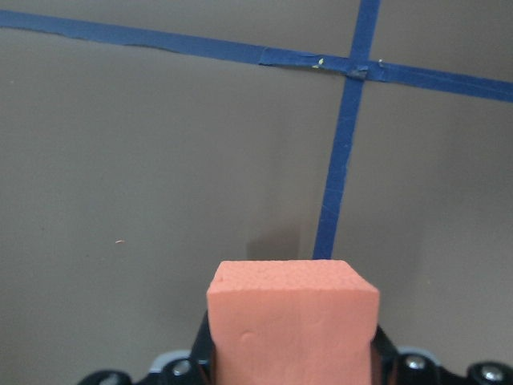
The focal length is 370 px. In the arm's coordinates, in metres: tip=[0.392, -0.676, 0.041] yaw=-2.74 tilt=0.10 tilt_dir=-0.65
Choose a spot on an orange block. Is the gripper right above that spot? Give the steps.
Orange block: pixel (292, 322)
Where the gripper would land: (285, 327)
Offset right in the image ≈ 0.002 m
Offset up in the image ≈ 0.017 m
Image right, in the arm's axes = (cos(yaw), sin(yaw)) = (cos(-2.74), sin(-2.74)) = (-0.920, -0.391)
Image up, in the arm's axes = (-sin(yaw), cos(yaw)) = (0.391, -0.920)
Move = offset right * image right + offset up * image up = 0.002 * (-0.920, -0.391) + 0.017 * (0.391, -0.920) = (0.005, -0.016) m
New position = tip + move = (0.392, -0.676) + (0.005, -0.016) = (0.397, -0.692) m
Length of the move = sqrt(0.005^2 + (-0.016)^2) = 0.017 m
Lined up (within 0.02 m)? 0.017 < 0.02, so yes
